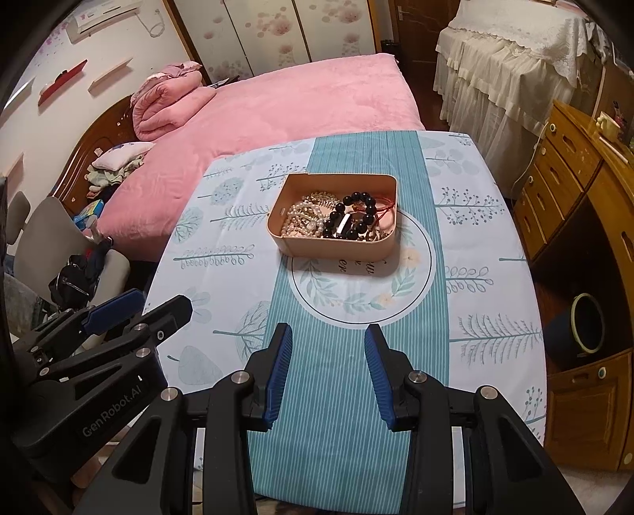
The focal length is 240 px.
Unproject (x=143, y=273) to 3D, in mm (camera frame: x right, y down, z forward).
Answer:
(-1174, 15, 1240)

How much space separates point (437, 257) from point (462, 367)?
172 millimetres

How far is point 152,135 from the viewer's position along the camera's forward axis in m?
1.546

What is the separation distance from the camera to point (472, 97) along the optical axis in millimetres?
1063

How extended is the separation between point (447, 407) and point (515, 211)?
5.084 ft

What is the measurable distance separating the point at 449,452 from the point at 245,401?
0.064m

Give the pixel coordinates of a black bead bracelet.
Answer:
(359, 197)

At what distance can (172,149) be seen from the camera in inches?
48.21

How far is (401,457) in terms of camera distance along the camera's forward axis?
0.775 ft

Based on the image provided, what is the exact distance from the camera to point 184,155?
1.106 meters

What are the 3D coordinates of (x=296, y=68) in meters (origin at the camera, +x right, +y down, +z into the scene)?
(-0.245, -1.680, 1.489)

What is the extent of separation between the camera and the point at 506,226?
34.9 centimetres

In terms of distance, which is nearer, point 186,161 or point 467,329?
point 467,329

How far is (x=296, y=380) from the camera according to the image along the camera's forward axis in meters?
0.317

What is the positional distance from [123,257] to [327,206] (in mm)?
1226

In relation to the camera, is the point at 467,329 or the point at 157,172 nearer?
the point at 467,329

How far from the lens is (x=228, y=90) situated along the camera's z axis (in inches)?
64.47

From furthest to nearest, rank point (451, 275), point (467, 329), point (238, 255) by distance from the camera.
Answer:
point (238, 255), point (451, 275), point (467, 329)
